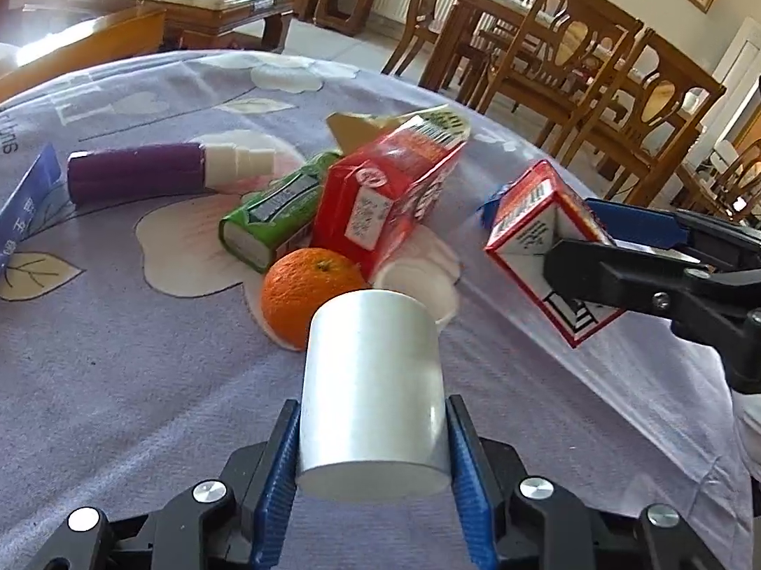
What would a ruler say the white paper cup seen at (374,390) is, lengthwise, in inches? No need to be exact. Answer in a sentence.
Tip to tip, the white paper cup seen at (374,390) measures about 2 inches.
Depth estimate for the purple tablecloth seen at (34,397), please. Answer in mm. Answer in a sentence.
The camera sees the purple tablecloth seen at (34,397) at a depth of 115 millimetres.
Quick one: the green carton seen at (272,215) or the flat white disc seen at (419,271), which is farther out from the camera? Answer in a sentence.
Measured from the camera, the farther of the flat white disc seen at (419,271) and the green carton seen at (272,215) is the flat white disc.
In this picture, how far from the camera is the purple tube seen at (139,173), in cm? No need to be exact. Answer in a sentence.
The estimated depth of the purple tube seen at (139,173) from the camera is 18 centimetres.
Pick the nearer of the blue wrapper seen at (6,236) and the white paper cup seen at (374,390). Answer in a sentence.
Of the blue wrapper seen at (6,236) and the white paper cup seen at (374,390), nearest the camera position is the white paper cup.
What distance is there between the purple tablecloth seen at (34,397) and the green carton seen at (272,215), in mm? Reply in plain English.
Straight-line distance, the purple tablecloth seen at (34,397) to the green carton seen at (272,215): 122 millimetres.
